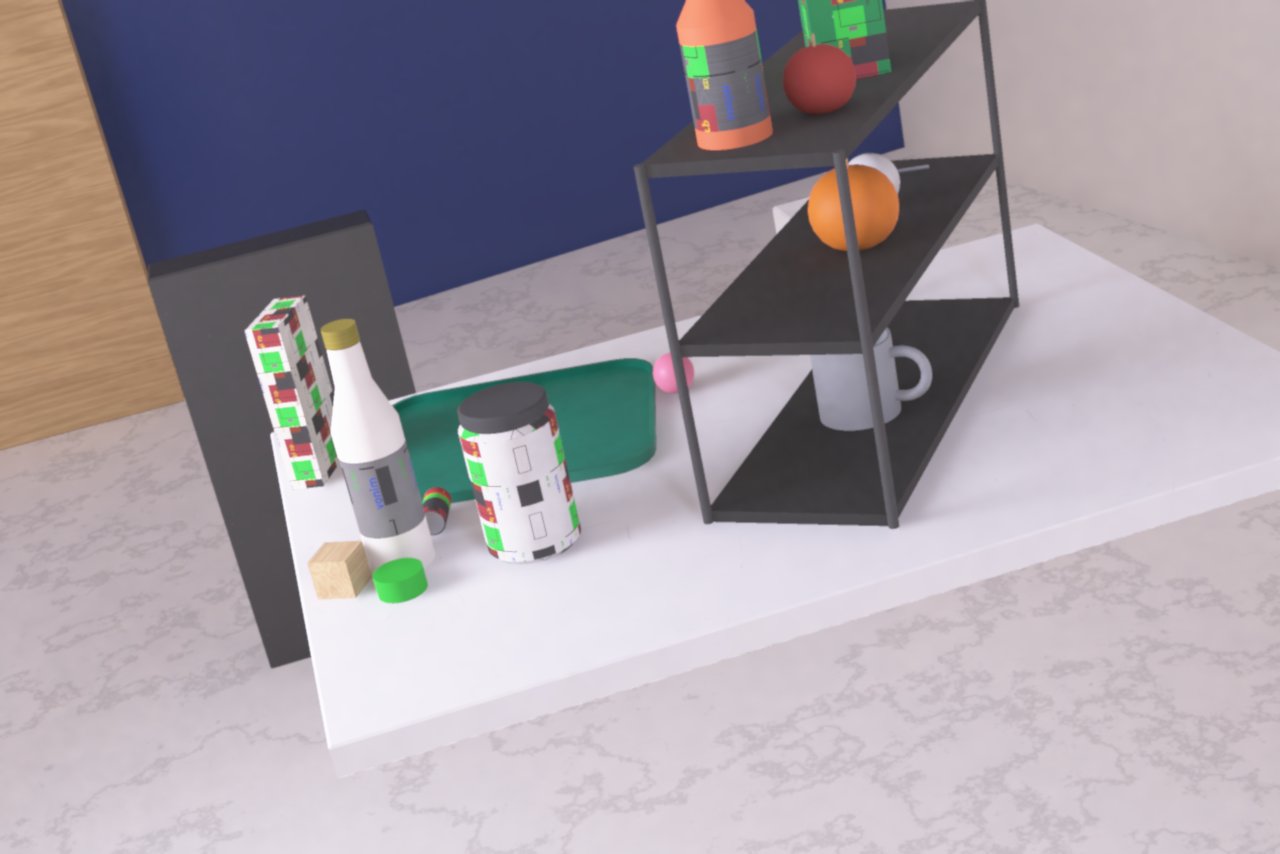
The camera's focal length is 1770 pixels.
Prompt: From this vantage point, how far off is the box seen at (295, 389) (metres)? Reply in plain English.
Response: It's roughly 1.75 metres from the lens.

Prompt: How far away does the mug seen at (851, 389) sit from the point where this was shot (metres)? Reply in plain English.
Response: Maybe 1.63 metres.

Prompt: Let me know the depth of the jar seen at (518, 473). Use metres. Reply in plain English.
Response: Estimated at 1.51 metres.

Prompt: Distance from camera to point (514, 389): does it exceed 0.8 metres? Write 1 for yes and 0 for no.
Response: 1

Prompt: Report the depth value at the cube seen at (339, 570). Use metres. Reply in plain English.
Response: 1.54 metres, roughly.

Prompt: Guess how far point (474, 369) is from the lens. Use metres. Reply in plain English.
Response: Estimated at 4.59 metres.

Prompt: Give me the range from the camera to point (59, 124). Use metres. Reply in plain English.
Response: 4.45 metres or so.

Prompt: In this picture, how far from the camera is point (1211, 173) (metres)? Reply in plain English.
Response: It's 4.31 metres away.

